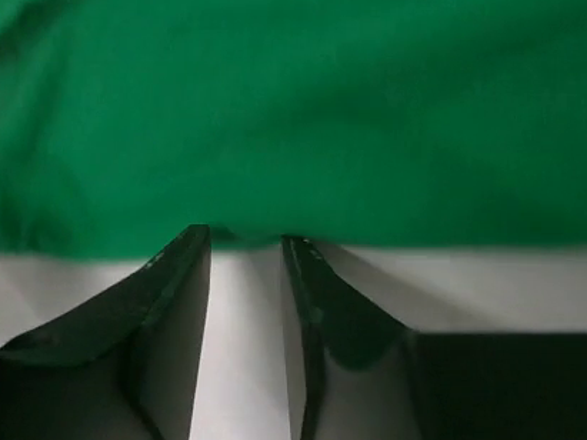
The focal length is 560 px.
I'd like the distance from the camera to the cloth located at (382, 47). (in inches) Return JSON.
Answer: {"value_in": 4.6}
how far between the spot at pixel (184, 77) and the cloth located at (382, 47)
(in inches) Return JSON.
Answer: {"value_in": 2.6}
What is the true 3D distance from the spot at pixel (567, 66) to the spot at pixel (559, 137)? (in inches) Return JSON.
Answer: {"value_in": 0.5}
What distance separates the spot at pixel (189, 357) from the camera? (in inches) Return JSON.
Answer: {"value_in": 5.1}
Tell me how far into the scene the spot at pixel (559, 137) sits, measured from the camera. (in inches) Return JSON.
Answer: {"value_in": 4.1}
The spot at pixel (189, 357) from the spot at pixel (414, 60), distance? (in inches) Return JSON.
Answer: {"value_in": 3.3}
